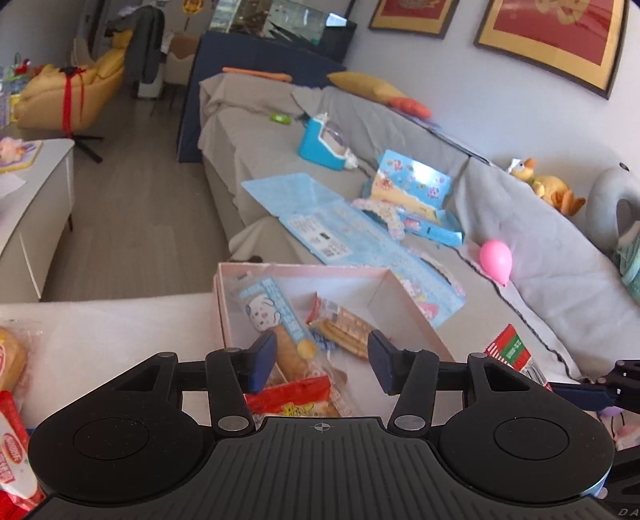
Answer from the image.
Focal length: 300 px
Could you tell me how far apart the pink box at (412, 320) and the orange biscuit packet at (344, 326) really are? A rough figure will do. Roughly 8 centimeters in a straight line.
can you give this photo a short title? snacks and clutter by a sofa
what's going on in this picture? a black two-fingered gripper is facing an open pink and white box of packaged snacks, with a grey sofa covered in toys and odds and ends behind it.
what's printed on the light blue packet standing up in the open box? a white cartoon animal
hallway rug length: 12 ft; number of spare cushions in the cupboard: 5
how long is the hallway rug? the hallway rug is 12 ft long.
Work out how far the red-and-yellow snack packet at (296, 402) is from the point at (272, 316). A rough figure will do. About 7 centimeters apart.
